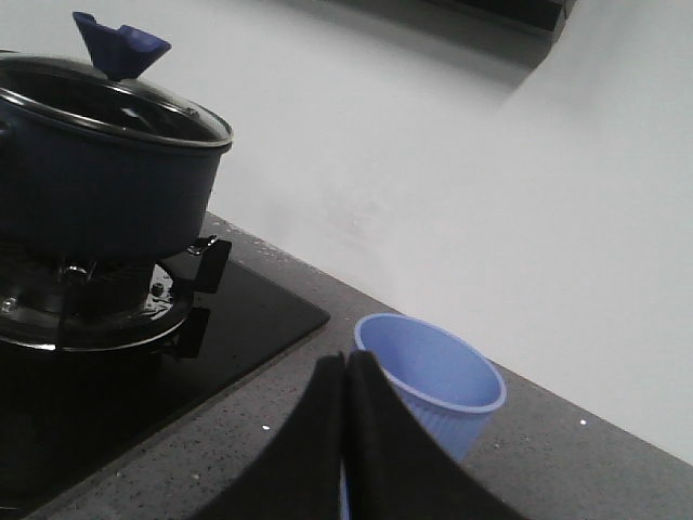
> farther from camera: the spot at pixel x=491, y=49 or the spot at pixel x=46, y=471?
the spot at pixel x=491, y=49
> farther from camera: the spot at pixel x=601, y=269 or the spot at pixel x=253, y=178?
the spot at pixel x=253, y=178
> farther from camera: the spot at pixel x=272, y=414 or the spot at pixel x=29, y=101?
the spot at pixel x=272, y=414
> Please estimate how far the spot at pixel x=491, y=49 lies from the spot at pixel x=253, y=178. Report lengths in centimeters.
around 29.5 cm
